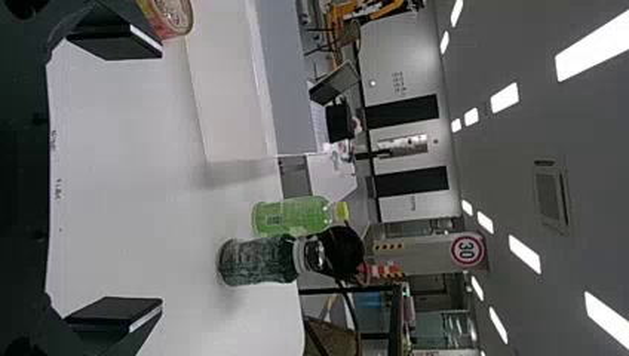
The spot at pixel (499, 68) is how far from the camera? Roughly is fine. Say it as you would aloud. Four hundred eighty-eight centimetres
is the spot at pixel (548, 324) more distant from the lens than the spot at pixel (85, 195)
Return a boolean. True
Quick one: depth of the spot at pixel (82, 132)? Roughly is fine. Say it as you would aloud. Twenty-six centimetres
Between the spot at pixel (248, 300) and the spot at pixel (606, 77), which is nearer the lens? The spot at pixel (248, 300)
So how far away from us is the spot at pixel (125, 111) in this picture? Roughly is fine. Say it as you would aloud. Thirty-one centimetres
